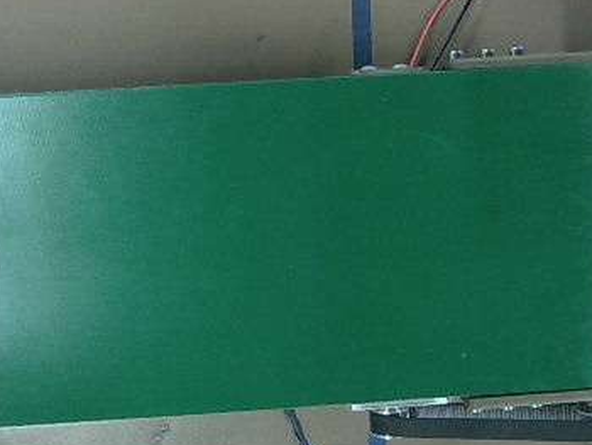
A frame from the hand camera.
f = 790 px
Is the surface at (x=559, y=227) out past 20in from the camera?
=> no
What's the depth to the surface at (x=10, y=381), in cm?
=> roughly 36.3cm
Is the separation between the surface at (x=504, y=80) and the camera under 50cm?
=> yes
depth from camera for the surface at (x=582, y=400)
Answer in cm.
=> roughly 36.3cm
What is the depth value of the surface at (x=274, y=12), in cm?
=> roughly 42.1cm
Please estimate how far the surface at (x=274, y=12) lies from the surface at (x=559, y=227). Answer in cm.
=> roughly 18.6cm
